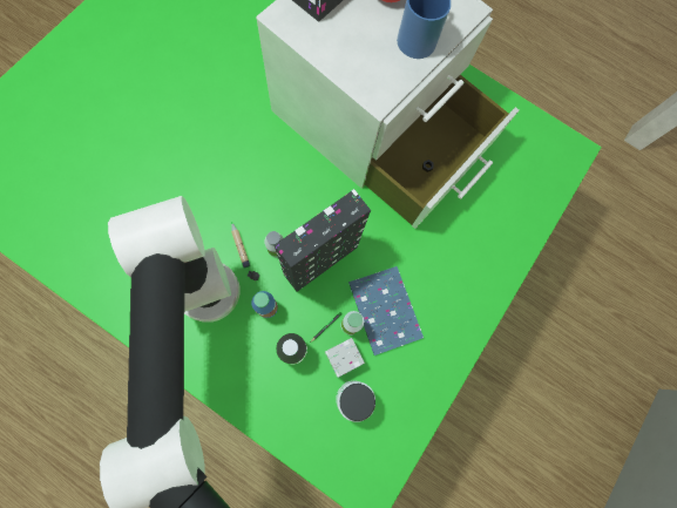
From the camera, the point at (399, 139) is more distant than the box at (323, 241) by 362 millimetres.
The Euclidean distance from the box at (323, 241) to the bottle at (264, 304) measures 213 millimetres.
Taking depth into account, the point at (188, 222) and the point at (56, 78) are 778 millimetres apart.
